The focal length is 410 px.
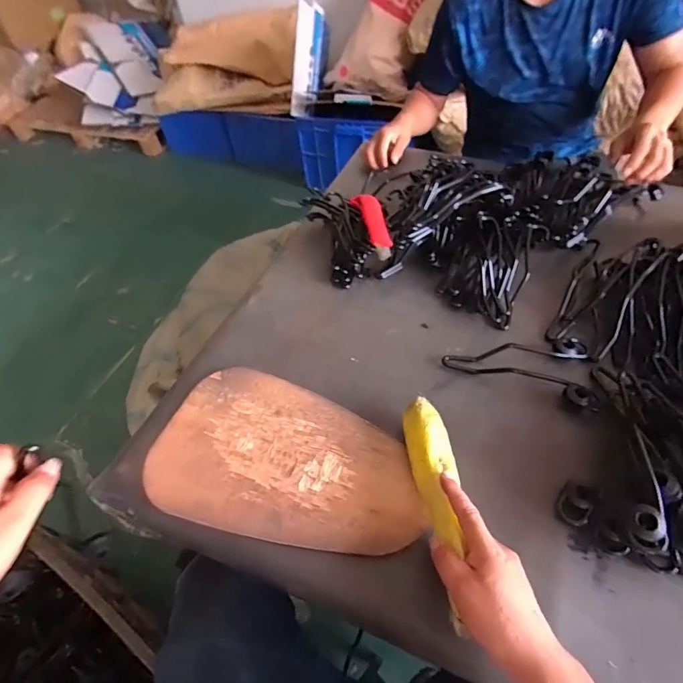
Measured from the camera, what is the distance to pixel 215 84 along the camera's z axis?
7.089 ft

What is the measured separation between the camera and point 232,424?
1.835ft

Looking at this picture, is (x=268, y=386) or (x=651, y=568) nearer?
(x=651, y=568)

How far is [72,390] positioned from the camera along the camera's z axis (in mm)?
1726

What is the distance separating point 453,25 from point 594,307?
0.695 metres

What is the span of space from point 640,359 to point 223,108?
87.03 inches

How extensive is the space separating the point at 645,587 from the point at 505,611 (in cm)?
19.0

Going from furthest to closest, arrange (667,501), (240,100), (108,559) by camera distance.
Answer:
(240,100), (108,559), (667,501)

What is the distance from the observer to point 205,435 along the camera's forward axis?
0.551 m

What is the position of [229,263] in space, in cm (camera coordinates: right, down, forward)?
(-31.9, -22.2, 117.2)

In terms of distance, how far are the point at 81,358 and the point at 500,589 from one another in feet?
6.165

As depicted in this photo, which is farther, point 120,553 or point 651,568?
point 120,553

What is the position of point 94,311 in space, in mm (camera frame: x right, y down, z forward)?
(-1056, -130, 1762)

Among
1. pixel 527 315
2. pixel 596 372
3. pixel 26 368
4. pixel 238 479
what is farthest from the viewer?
pixel 26 368

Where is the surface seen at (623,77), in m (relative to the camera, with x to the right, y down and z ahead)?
(0.960, -0.900, 1.403)

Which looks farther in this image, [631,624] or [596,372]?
[596,372]

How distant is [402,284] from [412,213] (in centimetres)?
11.9

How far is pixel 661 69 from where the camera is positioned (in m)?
0.808

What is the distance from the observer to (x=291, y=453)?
526 millimetres

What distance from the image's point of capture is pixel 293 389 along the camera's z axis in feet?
1.928

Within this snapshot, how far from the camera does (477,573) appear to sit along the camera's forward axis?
1.198ft

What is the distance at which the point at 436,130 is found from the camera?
1704 mm

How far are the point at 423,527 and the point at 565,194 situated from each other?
62.3cm
